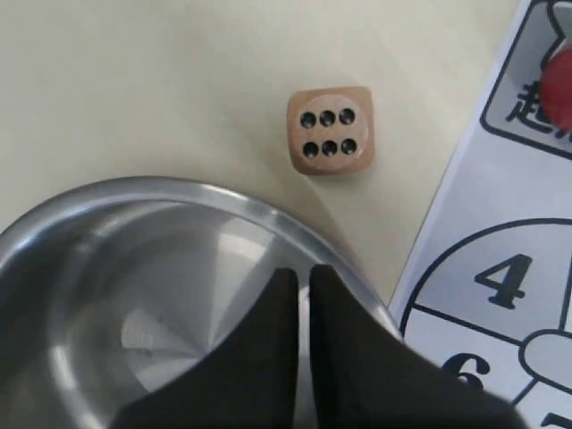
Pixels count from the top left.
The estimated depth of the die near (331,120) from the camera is 15.0 centimetres.
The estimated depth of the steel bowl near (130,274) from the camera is 19.7 centimetres.
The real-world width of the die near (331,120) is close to 2.9 centimetres.
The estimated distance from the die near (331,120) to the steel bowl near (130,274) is 11.4 centimetres.
